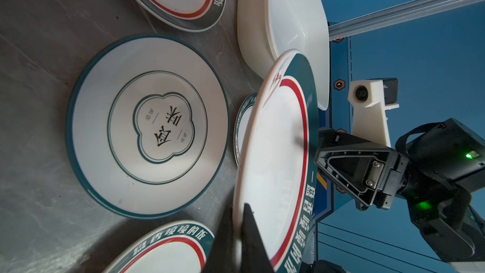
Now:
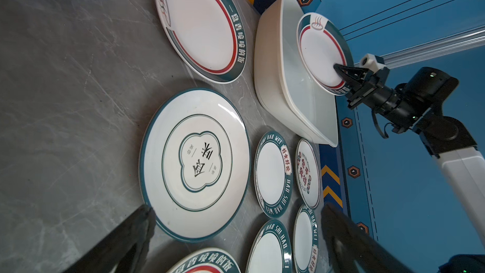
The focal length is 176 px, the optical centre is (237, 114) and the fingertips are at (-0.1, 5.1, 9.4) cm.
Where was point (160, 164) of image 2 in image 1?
[105, 133]
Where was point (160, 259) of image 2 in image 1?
[112, 241]
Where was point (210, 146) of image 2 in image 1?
[178, 110]
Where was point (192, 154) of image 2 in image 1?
[153, 120]
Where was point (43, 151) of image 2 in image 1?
out of view
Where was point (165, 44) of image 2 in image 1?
out of view
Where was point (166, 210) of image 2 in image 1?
[115, 187]
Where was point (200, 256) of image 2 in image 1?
[166, 230]
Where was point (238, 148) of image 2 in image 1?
[214, 111]
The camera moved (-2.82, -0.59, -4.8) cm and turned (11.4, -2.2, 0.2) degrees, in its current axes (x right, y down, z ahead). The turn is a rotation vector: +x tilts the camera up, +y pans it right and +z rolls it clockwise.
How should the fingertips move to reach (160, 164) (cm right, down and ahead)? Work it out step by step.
Match in image 1: (105, 133)
Lens distortion: small
Without the rotation = (105, 133) rotated by (-11.4, 2.2, -0.2) degrees = (110, 169)
Shift in x = 110 − 160 = -50 px
Pixels from centre = 110 − 237 = -127 px
Depth = (focal length × move right − pixels from centre × move ahead) / shift = (176 × (-2.82) − (-127) × (-4.8)) / (-50) = (-496.32 − 609.6) / (-50) = -1105.92 / (-50) = 22.1 cm
Right of the camera ≈ -9.7 cm
Down from the camera ≈ 5.9 cm
From the fingertips = (right, down, depth) − fingertips = (-9.7, 5.9, 22.1) − (-0.1, 5.1, 9.4) = (-9.6, 0.8, 12.7) cm
Between the fingers? no
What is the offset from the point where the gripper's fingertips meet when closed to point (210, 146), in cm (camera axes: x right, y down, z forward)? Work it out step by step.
Match in image 1: (178, 110)
Lens distortion: small
Without the rotation = (178, 110) rotated by (-11.4, 2.2, -0.2) degrees = (185, 145)
Shift in x = 185 − 210 = -25 px
Pixels from centre = 185 − 237 = -52 px
Depth = (focal length × move right − pixels from centre × move ahead) / shift = (176 × (-2.82) − (-52) × (-4.8)) / (-25) = (-496.32 − 249.6) / (-25) = -745.92 / (-25) = 29.8 cm
Right of the camera ≈ -4.5 cm
Down from the camera ≈ 5.1 cm
From the fingertips = (right, down, depth) − fingertips = (-4.5, 5.1, 29.8) − (-0.1, 5.1, 9.4) = (-4.4, 0.0, 20.4) cm
Between the fingers? no
